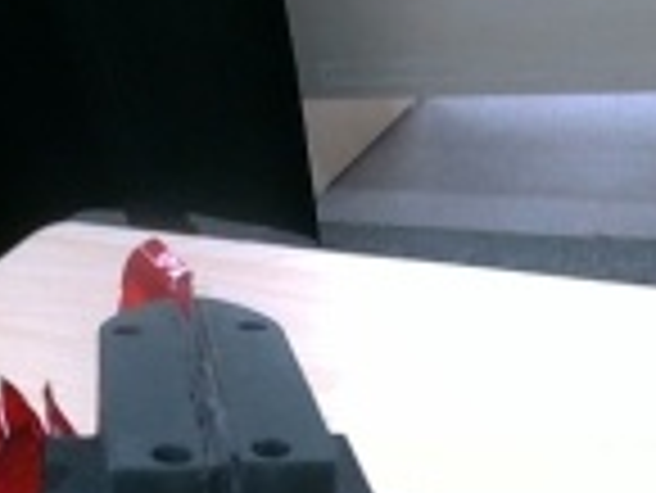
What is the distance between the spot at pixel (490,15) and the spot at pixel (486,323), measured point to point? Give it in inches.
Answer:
About 49.3 in.
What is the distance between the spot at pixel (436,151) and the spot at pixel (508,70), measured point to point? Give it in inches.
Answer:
About 19.7 in.
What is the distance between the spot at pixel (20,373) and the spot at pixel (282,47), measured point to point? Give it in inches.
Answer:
About 40.1 in.
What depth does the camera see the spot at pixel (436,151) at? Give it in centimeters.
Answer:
About 221.0 cm.
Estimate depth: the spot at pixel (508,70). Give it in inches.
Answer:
About 67.7 in.
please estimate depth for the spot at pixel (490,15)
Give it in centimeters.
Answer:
About 168.3 cm.
